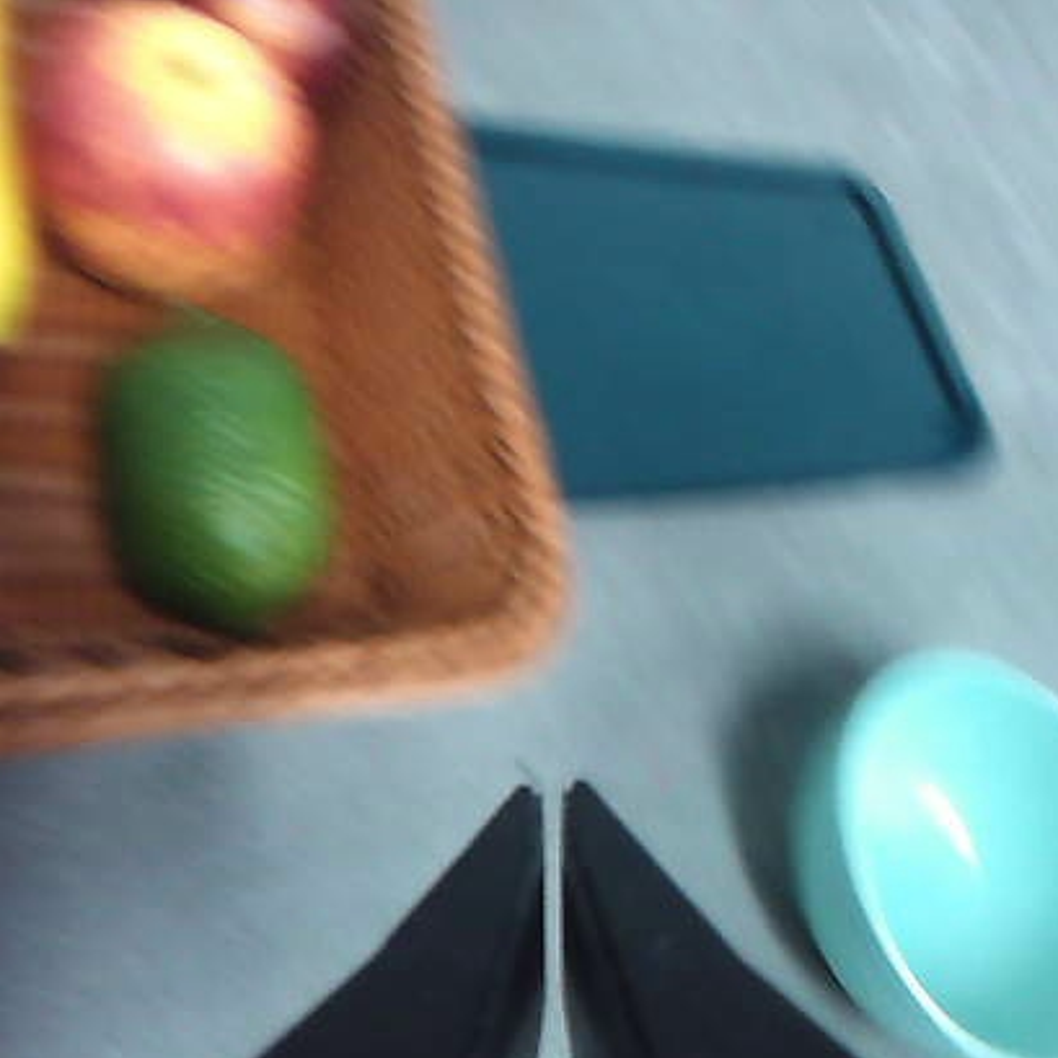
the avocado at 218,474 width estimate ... 5.4 cm.
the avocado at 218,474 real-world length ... 8.3 cm.
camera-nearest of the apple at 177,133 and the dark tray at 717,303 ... The apple.
